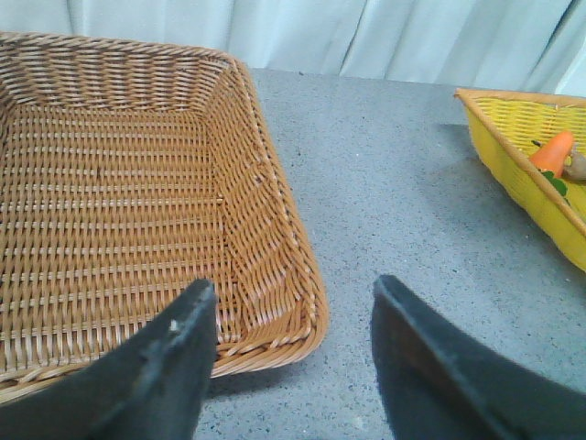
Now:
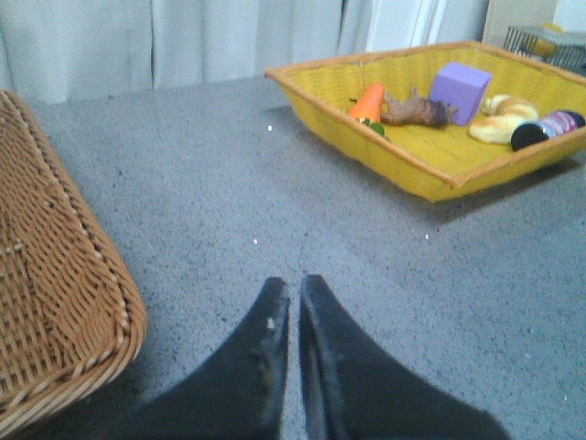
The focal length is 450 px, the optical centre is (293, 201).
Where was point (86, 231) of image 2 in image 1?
[288, 217]
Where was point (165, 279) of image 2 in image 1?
[322, 269]
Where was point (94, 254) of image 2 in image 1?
[292, 241]
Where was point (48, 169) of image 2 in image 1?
[263, 148]
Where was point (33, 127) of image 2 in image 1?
[254, 103]
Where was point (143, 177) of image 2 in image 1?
[317, 163]
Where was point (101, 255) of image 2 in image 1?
[297, 243]
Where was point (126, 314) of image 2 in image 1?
[314, 308]
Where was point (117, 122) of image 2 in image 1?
[303, 101]
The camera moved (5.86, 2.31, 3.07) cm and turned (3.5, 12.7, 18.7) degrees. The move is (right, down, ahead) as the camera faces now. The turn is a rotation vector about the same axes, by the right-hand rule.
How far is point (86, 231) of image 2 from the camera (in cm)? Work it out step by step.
Same point in image 1: (288, 217)
Lens distortion: small
Without the rotation = (288, 217) rotated by (-3.5, -12.7, -18.7) degrees = (198, 262)
Shift in x = 198 - 86 = 112 px
Pixels from centre = 198 - 293 = -95 px
Depth = (focal length × move right - pixels from centre × move ahead) / shift = (450 × 5.86 - (-95) × 3.07) / 112 = (2637 - (-291.65)) / 112 = 2928.65 / 112 = 26.1 cm
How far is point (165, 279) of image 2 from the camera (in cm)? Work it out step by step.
Same point in image 1: (322, 269)
Lens distortion: small
Without the rotation = (322, 269) rotated by (-3.5, -12.7, -18.7) degrees = (248, 301)
Shift in x = 248 - 165 = 83 px
Pixels from centre = 248 - 293 = -45 px
Depth = (focal length × move right - pixels from centre × move ahead) / shift = (450 × 5.86 - (-45) × 3.07) / 83 = (2637 - (-138.15)) / 83 = 2775.15 / 83 = 33.4 cm
